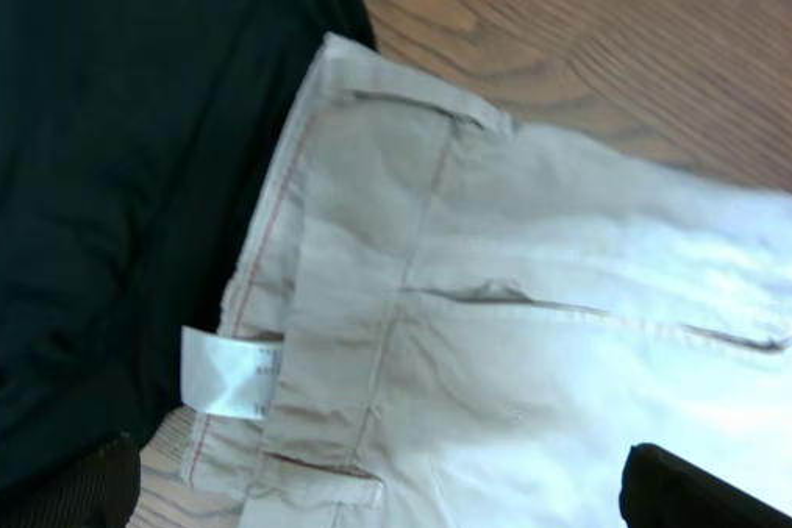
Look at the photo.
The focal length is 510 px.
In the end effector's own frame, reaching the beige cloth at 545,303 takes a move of 8.2 cm to the right, 4.9 cm down and 15.4 cm forward.
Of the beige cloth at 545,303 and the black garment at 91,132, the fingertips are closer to the beige cloth.
